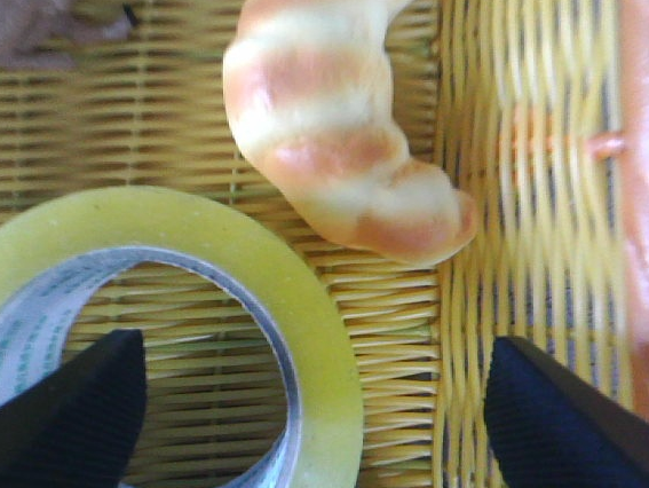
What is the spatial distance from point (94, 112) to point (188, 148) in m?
0.032

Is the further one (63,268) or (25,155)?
(25,155)

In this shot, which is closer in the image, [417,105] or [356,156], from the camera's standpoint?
[356,156]

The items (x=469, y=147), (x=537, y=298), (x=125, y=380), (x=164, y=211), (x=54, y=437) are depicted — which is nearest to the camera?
(x=54, y=437)

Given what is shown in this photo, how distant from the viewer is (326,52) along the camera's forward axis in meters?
0.151

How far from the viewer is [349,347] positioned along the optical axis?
0.139m

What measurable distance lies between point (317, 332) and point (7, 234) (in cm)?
8.0

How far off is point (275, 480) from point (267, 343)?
2.12 inches

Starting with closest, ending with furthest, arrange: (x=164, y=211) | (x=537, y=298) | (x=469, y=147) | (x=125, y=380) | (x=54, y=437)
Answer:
(x=54, y=437)
(x=125, y=380)
(x=164, y=211)
(x=537, y=298)
(x=469, y=147)

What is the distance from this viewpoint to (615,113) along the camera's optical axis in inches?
5.50

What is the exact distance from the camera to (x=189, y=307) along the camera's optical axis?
0.619ft

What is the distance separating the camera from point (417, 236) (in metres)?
0.158

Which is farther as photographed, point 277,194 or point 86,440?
point 277,194

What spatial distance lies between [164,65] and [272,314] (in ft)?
0.331

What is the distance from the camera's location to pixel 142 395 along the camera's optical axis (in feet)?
0.344

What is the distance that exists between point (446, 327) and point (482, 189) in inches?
1.79

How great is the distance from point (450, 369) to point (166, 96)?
0.130m

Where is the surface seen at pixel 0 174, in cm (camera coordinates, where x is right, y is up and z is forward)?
(-10.6, 2.3, 18.6)

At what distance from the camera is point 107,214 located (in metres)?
0.138

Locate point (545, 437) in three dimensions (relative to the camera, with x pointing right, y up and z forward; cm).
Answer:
(3.4, -2.9, 8.7)

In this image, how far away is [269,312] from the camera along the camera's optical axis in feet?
0.451

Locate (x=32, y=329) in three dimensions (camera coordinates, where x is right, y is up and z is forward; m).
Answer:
(-0.079, -0.023, 0.153)

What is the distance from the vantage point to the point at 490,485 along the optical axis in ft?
0.567
